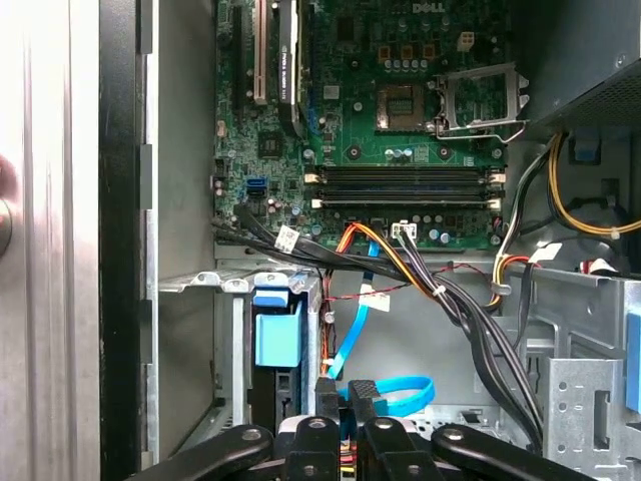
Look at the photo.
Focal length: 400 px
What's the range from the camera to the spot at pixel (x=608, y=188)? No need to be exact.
33 cm

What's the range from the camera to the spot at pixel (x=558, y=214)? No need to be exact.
30 cm

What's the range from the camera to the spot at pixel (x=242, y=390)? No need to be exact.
21 cm

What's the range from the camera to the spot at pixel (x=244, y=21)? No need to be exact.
34 cm

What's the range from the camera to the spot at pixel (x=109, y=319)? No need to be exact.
19 cm

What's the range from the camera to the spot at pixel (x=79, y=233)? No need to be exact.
37 cm

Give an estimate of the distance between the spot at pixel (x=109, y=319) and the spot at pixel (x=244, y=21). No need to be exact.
27 cm

